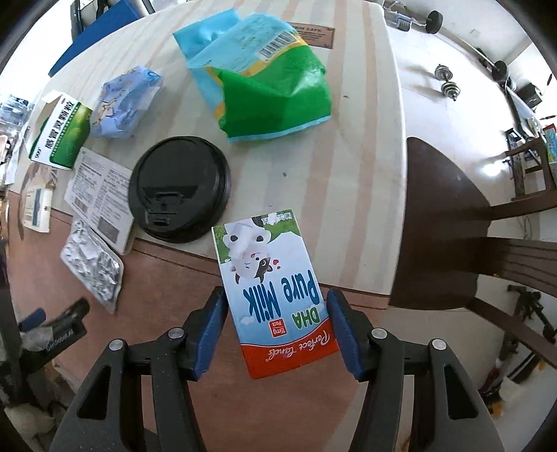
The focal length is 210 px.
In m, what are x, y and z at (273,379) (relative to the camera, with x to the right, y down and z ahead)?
(-0.002, 0.125, 0.156)

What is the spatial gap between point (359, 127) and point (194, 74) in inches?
6.65

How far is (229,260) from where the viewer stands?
0.11 meters

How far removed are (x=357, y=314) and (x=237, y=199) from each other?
0.12 m

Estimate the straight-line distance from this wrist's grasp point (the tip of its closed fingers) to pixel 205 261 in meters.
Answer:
0.07

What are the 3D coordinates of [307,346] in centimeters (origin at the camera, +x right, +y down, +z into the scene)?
(1.6, 5.7, 10.0)

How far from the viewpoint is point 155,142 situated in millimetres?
168

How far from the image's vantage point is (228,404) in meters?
0.16

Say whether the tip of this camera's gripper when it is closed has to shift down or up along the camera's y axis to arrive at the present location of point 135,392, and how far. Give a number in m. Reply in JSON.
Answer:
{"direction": "down", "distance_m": 0.021}

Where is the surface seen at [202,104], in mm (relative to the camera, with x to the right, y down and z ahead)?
(-69, -123, 165)

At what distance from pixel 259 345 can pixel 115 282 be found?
16.5 centimetres

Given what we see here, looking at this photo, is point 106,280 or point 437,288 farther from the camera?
point 437,288

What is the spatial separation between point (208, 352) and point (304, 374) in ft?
0.39

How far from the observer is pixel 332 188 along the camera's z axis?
0.511ft

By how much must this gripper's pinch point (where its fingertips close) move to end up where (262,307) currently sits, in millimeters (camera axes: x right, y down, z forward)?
(-8, 0, -26)

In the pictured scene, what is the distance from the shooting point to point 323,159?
0.514 feet

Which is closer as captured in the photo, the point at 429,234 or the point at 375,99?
the point at 375,99

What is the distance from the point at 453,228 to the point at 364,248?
46.1cm

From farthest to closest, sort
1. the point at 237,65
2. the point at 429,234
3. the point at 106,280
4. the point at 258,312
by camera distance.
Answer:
the point at 429,234 → the point at 106,280 → the point at 237,65 → the point at 258,312

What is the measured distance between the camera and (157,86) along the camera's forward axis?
0.492 feet

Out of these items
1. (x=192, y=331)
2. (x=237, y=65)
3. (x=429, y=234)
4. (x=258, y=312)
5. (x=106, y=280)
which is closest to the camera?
(x=192, y=331)

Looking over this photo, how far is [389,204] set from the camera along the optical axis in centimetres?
15.2

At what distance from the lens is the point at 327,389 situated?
153 millimetres

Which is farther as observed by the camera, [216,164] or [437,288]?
[437,288]

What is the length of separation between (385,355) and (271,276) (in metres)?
0.07

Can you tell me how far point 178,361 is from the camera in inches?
2.45

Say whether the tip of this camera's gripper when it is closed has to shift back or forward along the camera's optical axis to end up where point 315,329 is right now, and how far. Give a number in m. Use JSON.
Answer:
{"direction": "back", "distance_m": 0.027}
